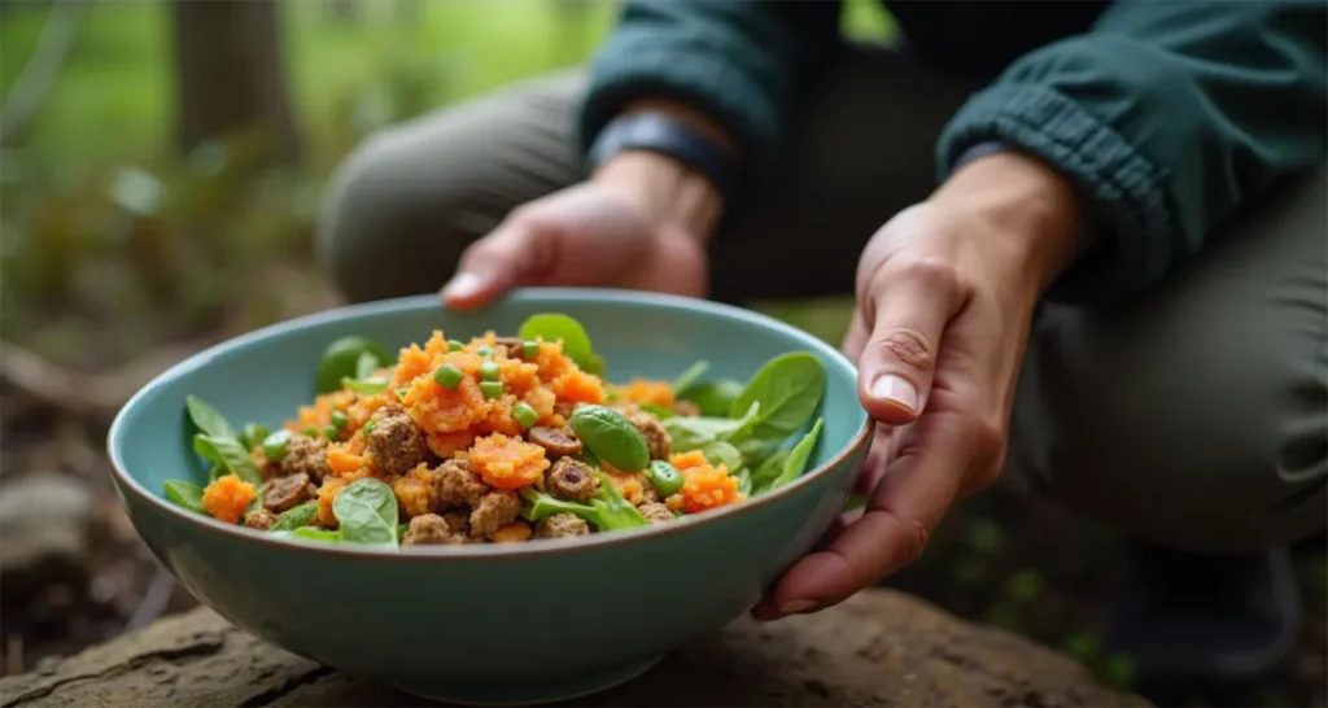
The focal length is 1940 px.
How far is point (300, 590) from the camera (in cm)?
52.8
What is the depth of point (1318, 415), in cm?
68.4
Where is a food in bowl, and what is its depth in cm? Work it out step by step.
Location: (505, 441)
Edge pixels: (165, 489), (818, 420)
Apparent size = √((818 - 165)² + (489 - 420)²) = 657 px
Real size ≈ 20.1 cm
Depth = focal length · real size / apparent size = 1940 · 20.1 / 657 = 59.4 cm
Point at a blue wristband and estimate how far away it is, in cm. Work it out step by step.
Location: (671, 147)
Edge pixels: (604, 126), (737, 177)
Apparent size = √((737 - 604)² + (177 - 126)²) = 142 px
Real size ≈ 6.1 cm
Depth = focal length · real size / apparent size = 1940 · 6.1 / 142 = 83.3 cm
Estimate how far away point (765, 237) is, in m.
0.926
